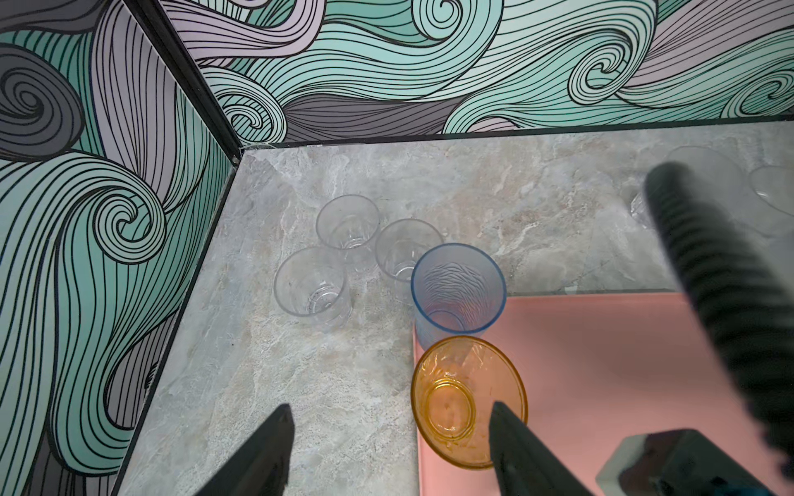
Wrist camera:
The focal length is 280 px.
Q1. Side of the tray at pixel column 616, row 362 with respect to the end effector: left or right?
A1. right

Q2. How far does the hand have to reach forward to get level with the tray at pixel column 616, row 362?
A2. 0.181 metres

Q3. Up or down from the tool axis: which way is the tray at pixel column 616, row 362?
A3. down

